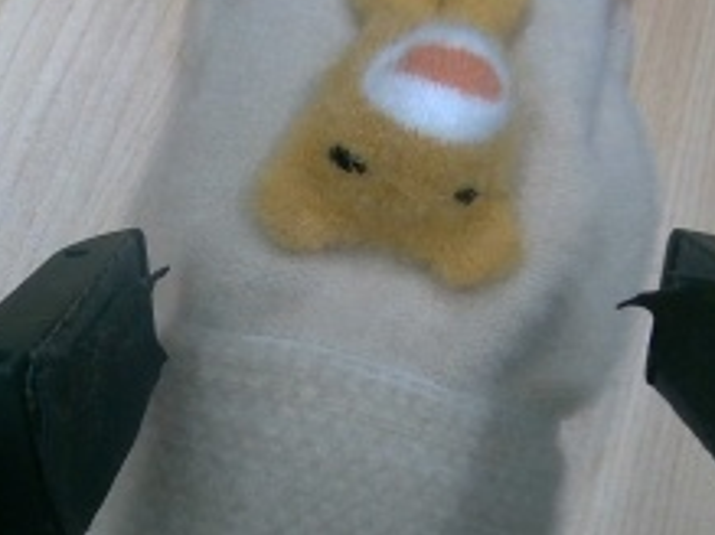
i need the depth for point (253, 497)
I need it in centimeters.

9.9 centimeters from the camera.

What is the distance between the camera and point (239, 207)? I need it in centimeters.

About 10.5 centimeters from the camera.

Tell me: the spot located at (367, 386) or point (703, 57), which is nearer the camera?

The spot located at (367, 386) is closer.

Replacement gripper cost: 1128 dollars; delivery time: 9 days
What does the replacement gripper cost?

1128 dollars

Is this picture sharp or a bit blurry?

A bit blurry

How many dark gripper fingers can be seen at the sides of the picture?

Two

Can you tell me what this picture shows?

A grey-beige fabric item with a fuzzy upside-down bear design lies on a light wood-grain surface between two dark gripper fingers.

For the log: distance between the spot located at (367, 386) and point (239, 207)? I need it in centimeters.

Just about 3.2 centimeters.

